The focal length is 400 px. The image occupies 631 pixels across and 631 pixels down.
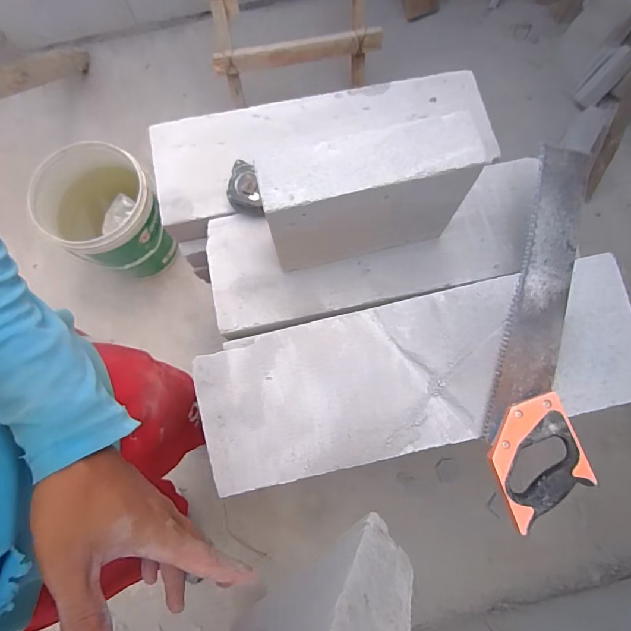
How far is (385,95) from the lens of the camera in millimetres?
710

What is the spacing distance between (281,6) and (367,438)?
1.775 meters

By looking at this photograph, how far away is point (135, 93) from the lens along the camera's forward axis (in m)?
1.545

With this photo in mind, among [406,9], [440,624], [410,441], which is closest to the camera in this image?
[410,441]

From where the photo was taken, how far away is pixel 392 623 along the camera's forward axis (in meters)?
0.326

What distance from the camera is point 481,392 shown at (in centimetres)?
52.0

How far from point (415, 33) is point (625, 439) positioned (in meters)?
1.627

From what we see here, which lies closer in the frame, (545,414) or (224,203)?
(545,414)

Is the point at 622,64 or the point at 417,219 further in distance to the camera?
the point at 622,64

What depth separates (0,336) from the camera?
268mm

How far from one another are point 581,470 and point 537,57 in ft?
5.068

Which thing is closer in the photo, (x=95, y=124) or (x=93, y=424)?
(x=93, y=424)

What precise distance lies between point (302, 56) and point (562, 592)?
173.2 cm

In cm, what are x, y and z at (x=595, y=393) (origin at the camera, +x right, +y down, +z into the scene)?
(36.2, 10.1, 51.4)

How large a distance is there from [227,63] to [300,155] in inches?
39.42

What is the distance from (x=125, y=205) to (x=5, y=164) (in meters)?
0.937

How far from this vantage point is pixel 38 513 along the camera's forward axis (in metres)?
0.243

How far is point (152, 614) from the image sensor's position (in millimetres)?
1166

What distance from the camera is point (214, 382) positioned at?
536 millimetres

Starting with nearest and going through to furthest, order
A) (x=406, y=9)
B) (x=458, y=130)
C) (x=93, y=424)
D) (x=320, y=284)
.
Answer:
(x=93, y=424), (x=458, y=130), (x=320, y=284), (x=406, y=9)

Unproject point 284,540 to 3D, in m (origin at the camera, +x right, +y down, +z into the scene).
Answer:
(-0.090, 0.665, 1.173)

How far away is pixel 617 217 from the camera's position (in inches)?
54.69

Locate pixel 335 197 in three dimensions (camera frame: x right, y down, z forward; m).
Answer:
(0.024, -0.136, 0.458)
